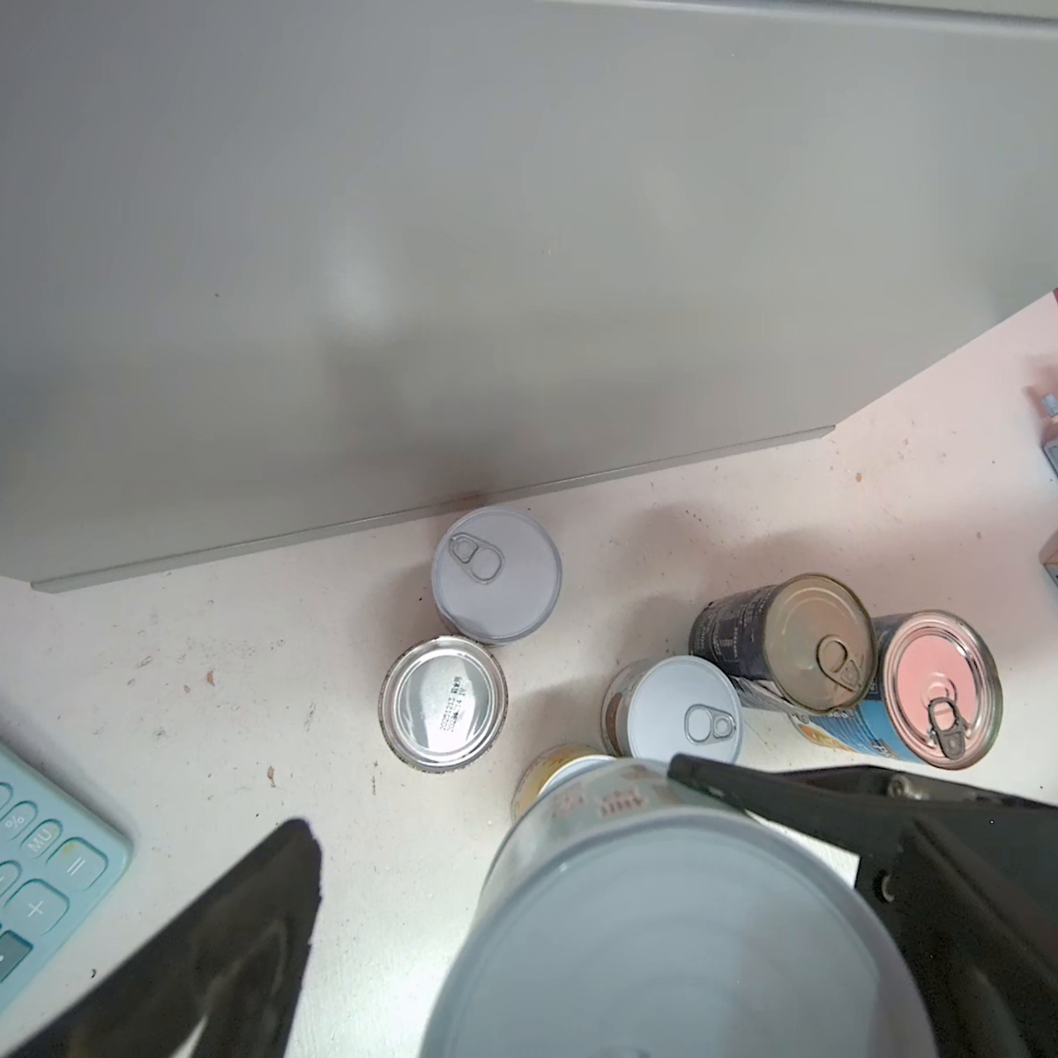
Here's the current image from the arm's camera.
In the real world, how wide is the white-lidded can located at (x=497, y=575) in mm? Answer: 74 millimeters
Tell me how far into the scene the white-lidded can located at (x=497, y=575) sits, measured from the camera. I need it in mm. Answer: Roughly 342 millimeters from the viewpoint.
